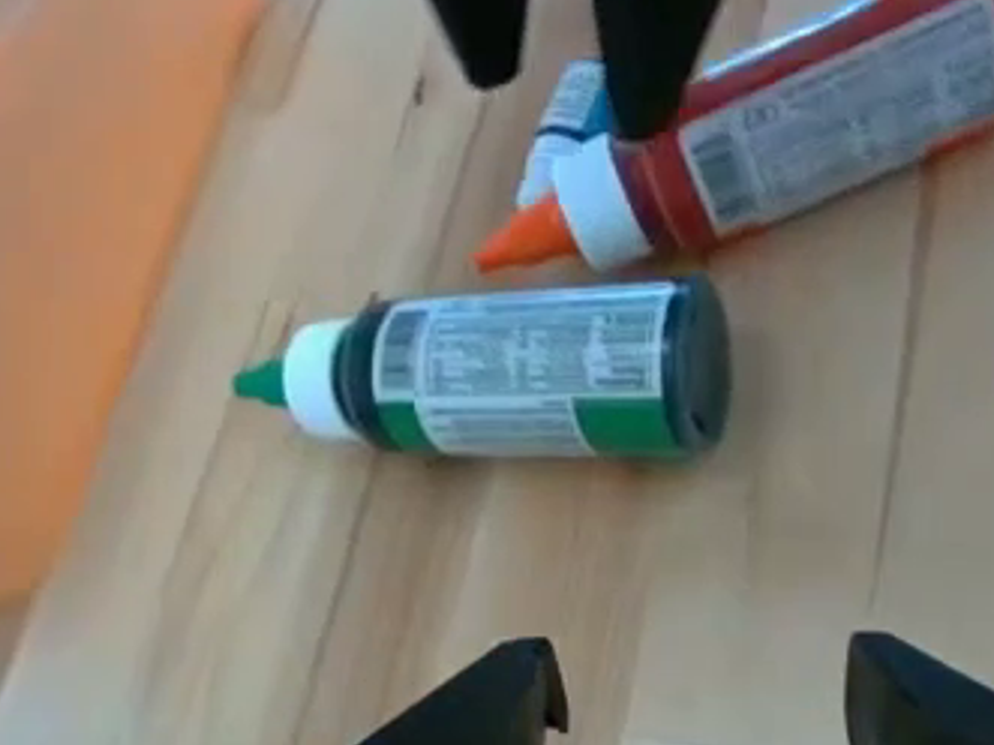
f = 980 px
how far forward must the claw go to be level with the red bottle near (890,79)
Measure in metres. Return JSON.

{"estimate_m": 0.109}

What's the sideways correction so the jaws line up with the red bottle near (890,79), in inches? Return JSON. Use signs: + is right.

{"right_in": 1.7}

